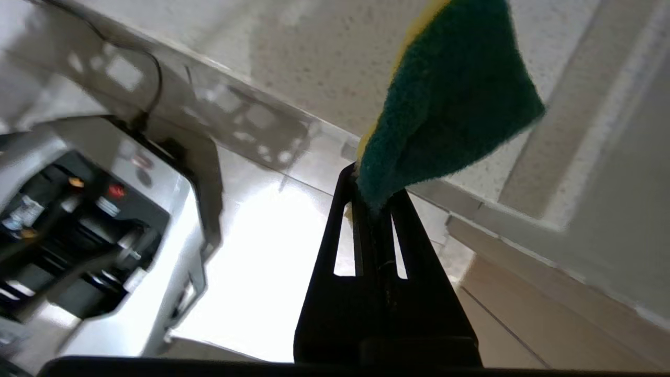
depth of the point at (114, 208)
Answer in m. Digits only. 0.767
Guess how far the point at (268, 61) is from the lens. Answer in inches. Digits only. 7.9
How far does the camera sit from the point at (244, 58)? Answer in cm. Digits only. 20.2
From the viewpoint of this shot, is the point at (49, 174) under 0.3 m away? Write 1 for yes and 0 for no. 0
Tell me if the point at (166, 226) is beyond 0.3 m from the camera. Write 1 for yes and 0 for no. 1
